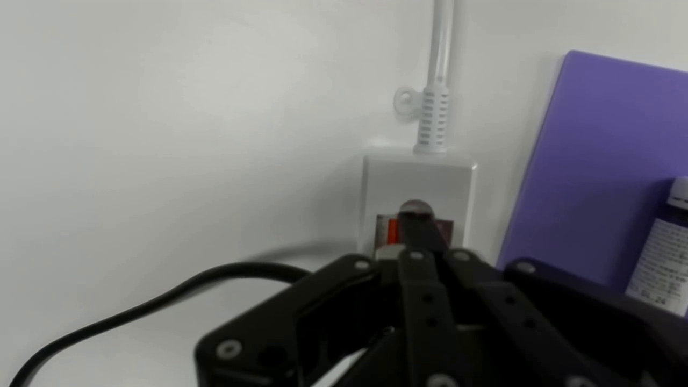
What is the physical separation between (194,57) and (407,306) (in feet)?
0.572

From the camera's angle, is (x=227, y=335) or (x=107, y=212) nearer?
(x=227, y=335)

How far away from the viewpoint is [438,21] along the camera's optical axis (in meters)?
0.188

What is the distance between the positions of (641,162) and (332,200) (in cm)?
15.5

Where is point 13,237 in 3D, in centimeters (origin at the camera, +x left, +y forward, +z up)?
(20.0, 23.7, -2.5)

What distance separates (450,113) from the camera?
19.9 cm

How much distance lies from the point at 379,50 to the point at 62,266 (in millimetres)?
224

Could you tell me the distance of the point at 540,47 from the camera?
188 mm

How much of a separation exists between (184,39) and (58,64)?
0.237ft

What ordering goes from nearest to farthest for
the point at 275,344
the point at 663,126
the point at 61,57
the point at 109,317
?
the point at 275,344 → the point at 663,126 → the point at 61,57 → the point at 109,317

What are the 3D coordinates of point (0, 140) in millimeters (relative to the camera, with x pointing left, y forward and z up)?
(196, 224, 31)

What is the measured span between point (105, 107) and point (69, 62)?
0.029 meters

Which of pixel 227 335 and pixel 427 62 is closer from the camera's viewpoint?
pixel 227 335

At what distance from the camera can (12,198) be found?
0.231 meters

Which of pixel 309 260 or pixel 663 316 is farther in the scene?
pixel 309 260

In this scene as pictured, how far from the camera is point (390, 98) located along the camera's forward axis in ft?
0.656

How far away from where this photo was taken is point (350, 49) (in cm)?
19.7

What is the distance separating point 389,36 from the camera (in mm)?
194

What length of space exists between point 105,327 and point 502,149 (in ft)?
0.835

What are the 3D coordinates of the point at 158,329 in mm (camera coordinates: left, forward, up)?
(115, 242, -82)

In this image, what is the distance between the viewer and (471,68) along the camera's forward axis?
193 mm

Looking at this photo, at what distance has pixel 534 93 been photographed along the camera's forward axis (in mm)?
193

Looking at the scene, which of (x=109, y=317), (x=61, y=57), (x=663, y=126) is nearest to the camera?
(x=663, y=126)
